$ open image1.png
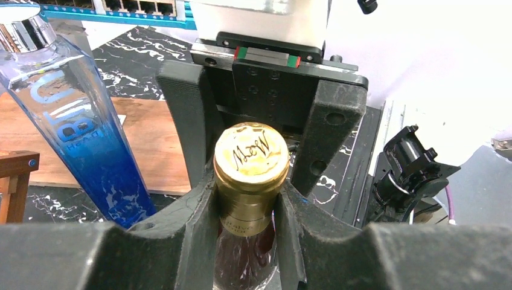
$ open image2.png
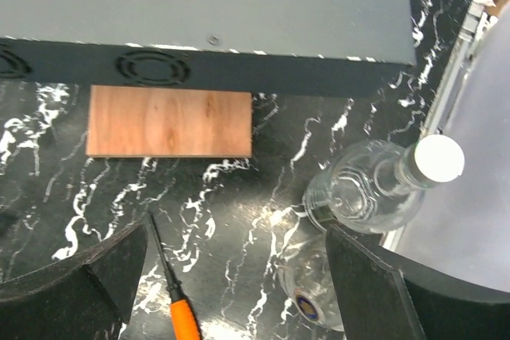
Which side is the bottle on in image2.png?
Right
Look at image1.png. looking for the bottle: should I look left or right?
Left
